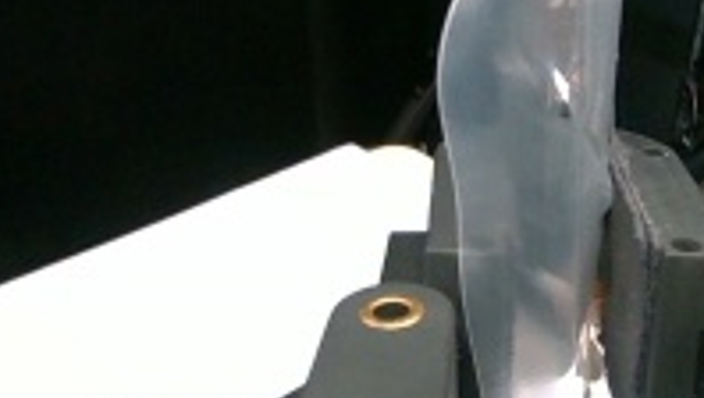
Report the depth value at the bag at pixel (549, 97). 80mm
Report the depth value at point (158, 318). 473mm
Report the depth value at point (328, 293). 483mm
